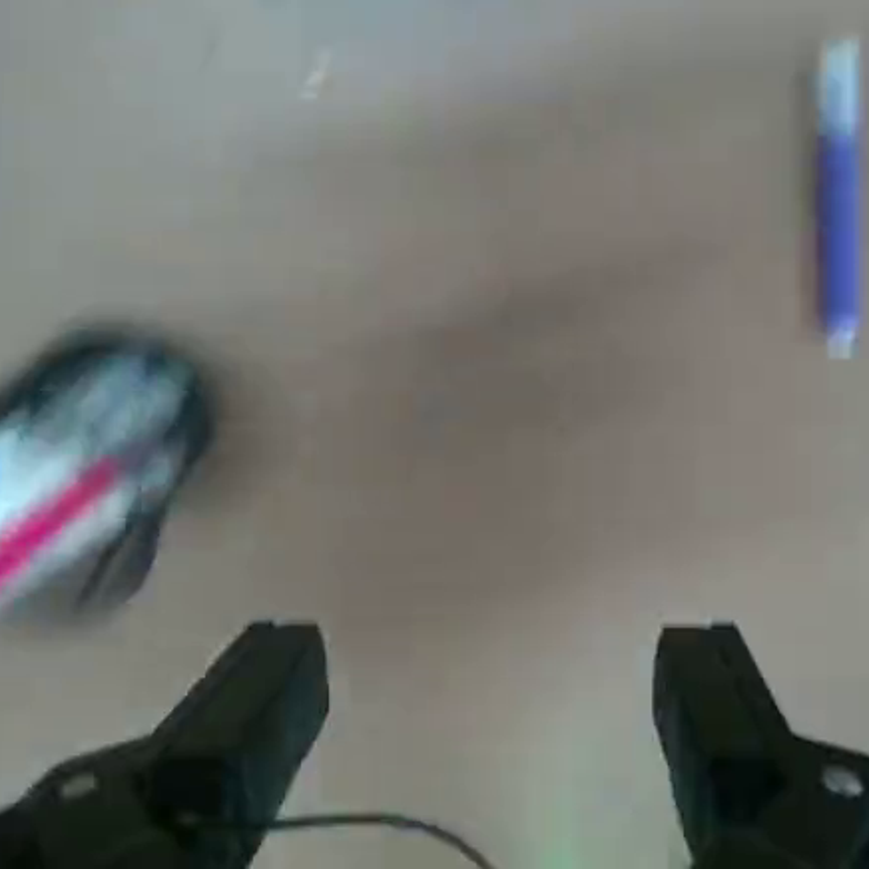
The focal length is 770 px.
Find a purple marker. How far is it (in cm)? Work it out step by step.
Position in the image: (840, 182)
Opposite edges: (840, 38), (840, 357)
Size in pixels = 357 - 38 = 319 px
Real size ≈ 15.0 cm
Depth = focal length * real size / size in pixels = 770 * 15.0 / 319 = 36.2 cm
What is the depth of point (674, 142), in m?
0.338
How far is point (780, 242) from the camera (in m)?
0.363
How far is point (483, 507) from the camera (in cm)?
41.0
